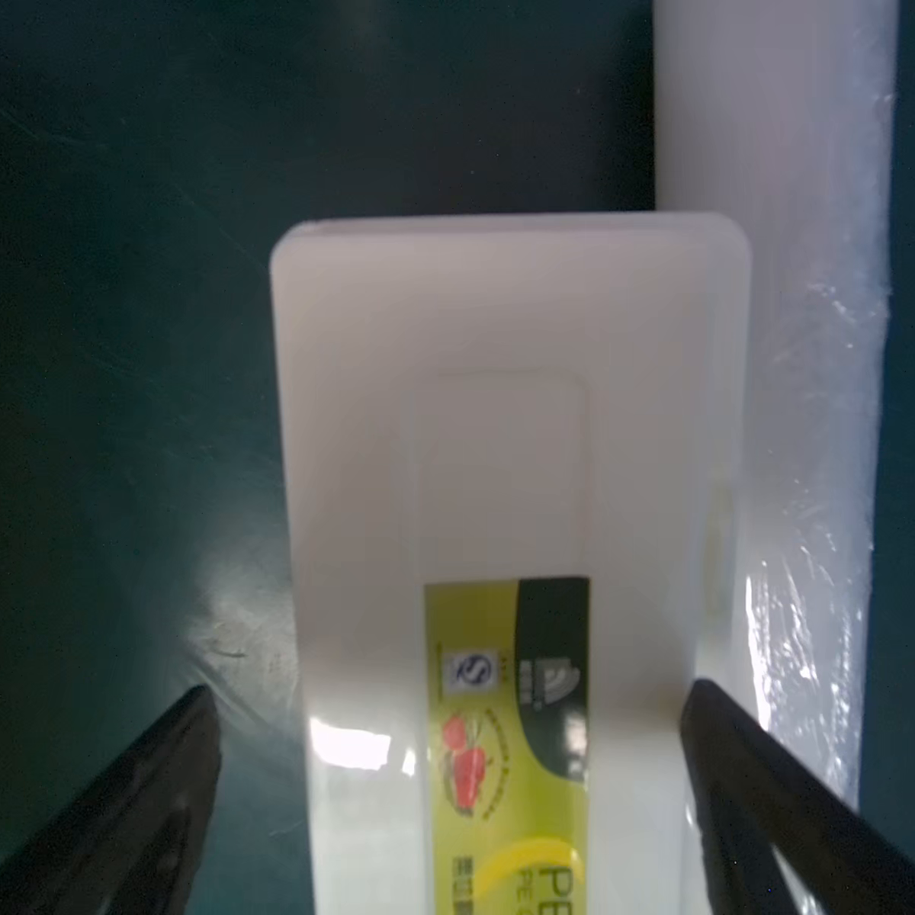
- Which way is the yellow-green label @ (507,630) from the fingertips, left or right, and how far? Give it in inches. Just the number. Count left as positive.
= -0.5
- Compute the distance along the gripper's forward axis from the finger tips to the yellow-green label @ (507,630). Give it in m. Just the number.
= 0.007
